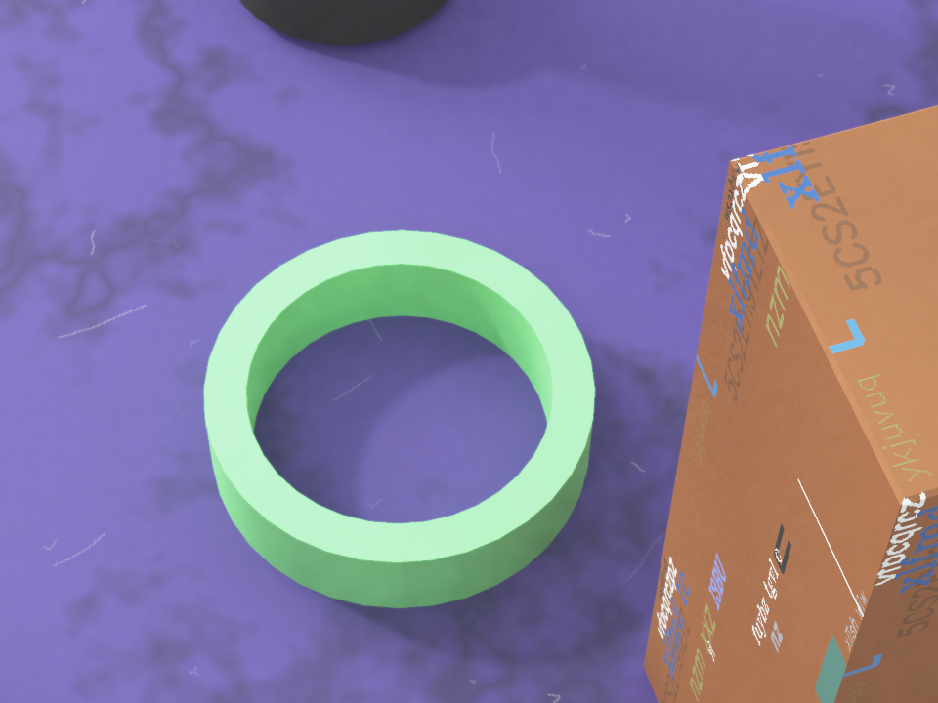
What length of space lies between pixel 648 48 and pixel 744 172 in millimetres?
282

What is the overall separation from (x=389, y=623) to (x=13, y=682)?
91 millimetres

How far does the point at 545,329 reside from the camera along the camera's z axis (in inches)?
23.18

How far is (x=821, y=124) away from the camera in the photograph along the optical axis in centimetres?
65.6

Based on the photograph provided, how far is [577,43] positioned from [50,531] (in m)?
0.210

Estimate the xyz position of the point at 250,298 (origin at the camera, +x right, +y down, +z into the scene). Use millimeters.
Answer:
(-55, -14, 593)

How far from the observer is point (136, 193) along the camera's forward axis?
0.640 m

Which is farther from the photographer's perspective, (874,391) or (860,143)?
(860,143)

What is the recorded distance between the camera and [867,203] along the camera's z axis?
1.282 ft

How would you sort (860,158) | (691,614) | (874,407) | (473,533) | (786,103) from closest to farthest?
1. (874,407)
2. (860,158)
3. (691,614)
4. (473,533)
5. (786,103)

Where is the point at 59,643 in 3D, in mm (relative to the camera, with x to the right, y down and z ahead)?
(-99, 71, 566)

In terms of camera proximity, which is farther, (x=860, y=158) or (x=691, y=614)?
(x=691, y=614)

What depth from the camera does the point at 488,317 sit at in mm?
607

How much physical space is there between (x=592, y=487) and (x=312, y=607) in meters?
0.078

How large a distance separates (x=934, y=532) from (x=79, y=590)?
10.44 inches

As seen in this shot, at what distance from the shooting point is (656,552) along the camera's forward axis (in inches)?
22.90

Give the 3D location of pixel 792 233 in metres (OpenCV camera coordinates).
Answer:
(0.054, -0.020, 0.387)

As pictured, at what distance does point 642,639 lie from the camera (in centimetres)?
56.9

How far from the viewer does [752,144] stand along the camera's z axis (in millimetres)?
652

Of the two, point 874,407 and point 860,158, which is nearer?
point 874,407

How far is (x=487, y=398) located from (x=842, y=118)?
13.7 cm

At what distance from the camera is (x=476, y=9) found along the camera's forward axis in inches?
26.69

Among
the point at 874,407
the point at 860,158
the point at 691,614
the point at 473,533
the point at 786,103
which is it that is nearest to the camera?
the point at 874,407
